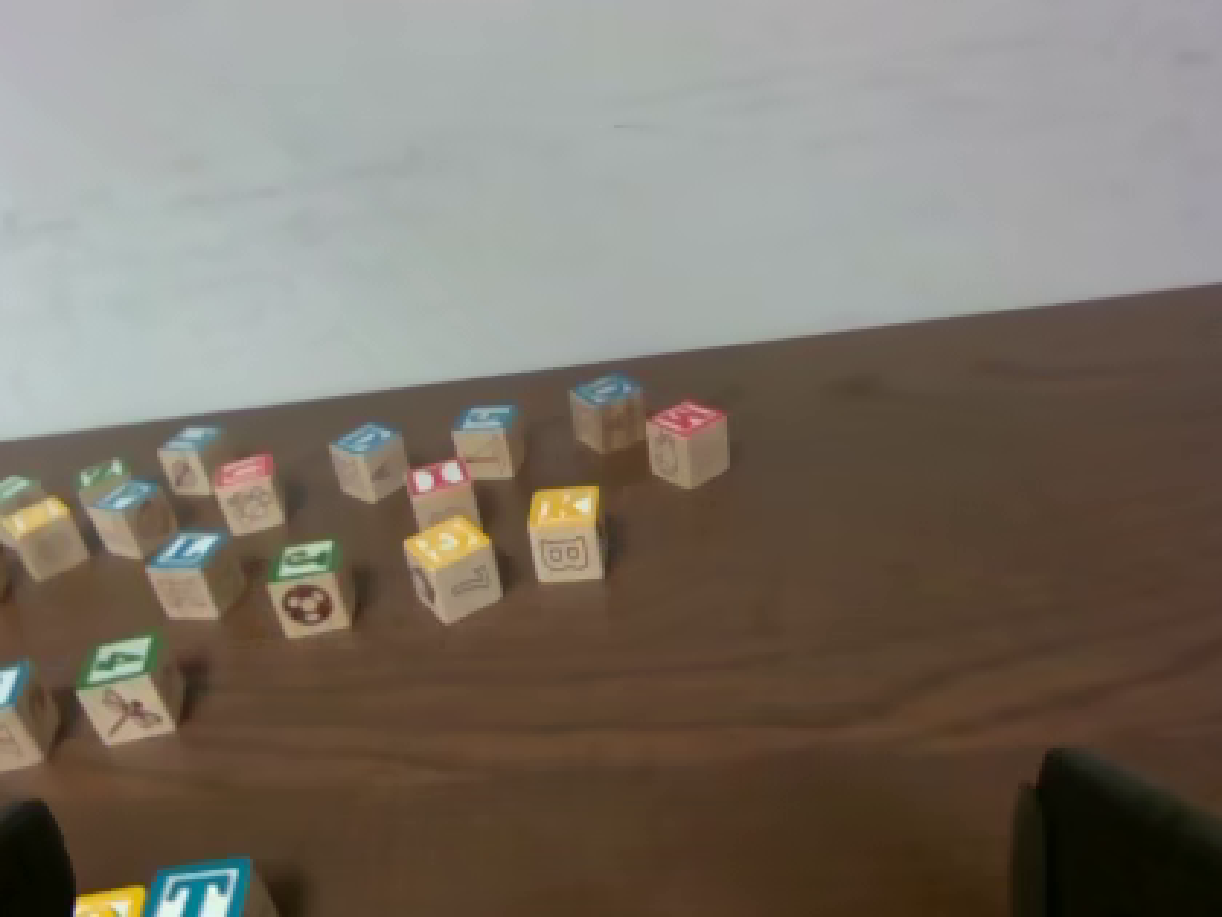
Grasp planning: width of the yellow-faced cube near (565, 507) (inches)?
The yellow-faced cube near (565, 507) is approximately 1.2 in in width.
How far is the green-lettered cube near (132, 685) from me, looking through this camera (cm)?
The z-distance from the camera to the green-lettered cube near (132, 685) is 36.5 cm.
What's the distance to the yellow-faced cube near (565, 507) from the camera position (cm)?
The yellow-faced cube near (565, 507) sits 41.4 cm from the camera.
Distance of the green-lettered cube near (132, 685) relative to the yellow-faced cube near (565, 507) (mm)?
The vector from the yellow-faced cube near (565, 507) to the green-lettered cube near (132, 685) has a length of 190 mm.
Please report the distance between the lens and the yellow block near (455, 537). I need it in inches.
From where the picture was taken, the yellow block near (455, 537) is about 16.2 in away.
